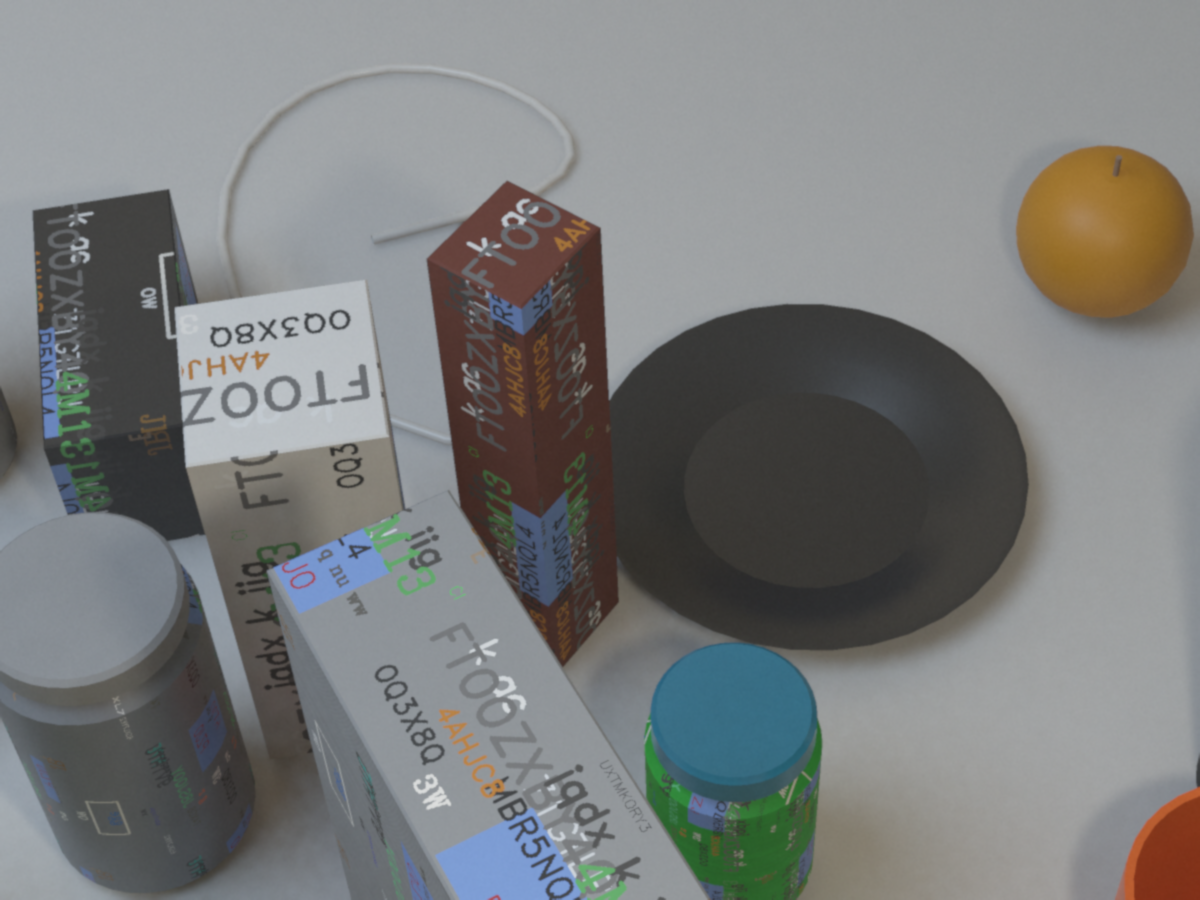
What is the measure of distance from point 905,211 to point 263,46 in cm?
33.0

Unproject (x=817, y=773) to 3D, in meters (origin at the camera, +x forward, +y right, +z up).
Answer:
(0.780, 0.074, -0.110)

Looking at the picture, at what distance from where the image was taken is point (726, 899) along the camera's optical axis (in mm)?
811

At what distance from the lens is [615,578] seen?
90.9 cm

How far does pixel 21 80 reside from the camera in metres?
1.128

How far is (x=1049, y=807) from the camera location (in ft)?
2.825

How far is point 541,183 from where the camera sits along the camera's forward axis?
106.5cm

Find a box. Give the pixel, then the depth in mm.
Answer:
(532, 404), 771 mm

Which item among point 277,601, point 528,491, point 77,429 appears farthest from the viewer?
point 77,429

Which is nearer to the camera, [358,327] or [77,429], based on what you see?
[358,327]

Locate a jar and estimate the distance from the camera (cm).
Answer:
[737, 769], 75.4 cm

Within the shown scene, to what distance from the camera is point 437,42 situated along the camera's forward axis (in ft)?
3.722

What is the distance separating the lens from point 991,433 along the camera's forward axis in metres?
0.953

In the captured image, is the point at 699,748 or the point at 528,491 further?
the point at 528,491

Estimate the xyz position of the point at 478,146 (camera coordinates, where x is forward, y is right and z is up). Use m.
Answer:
(1.088, -0.058, 0.144)

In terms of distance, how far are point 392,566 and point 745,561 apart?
0.376 metres

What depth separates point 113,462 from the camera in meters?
0.905

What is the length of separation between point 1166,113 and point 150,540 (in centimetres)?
55.7

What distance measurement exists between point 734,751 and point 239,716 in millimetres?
232
